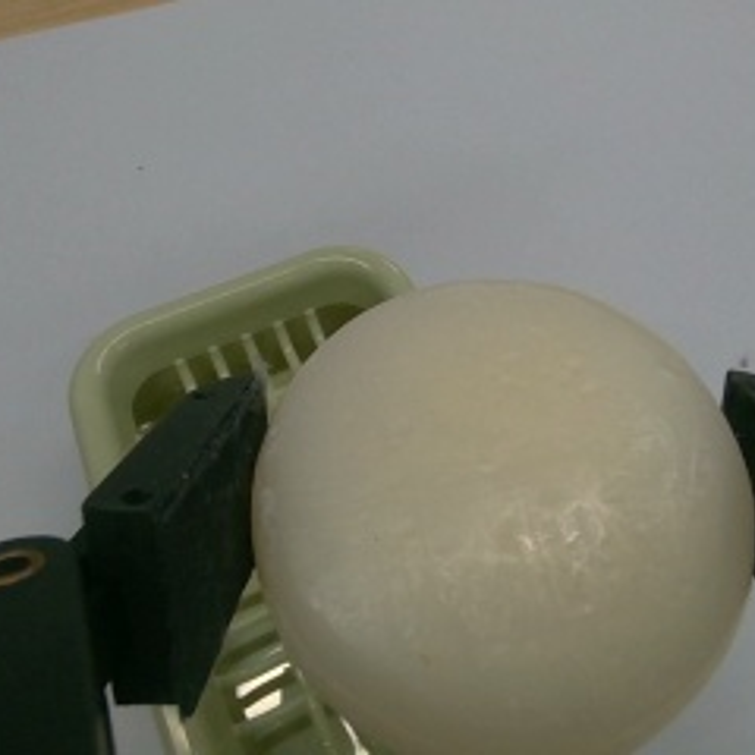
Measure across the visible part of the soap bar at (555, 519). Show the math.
Real size ≈ 5.9 cm
Endpoints: (256, 519), (753, 519)
Size in pixels = 753 − 256 = 497 px
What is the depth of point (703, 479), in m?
0.078
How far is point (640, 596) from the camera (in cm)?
7.1
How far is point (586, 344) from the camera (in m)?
0.086
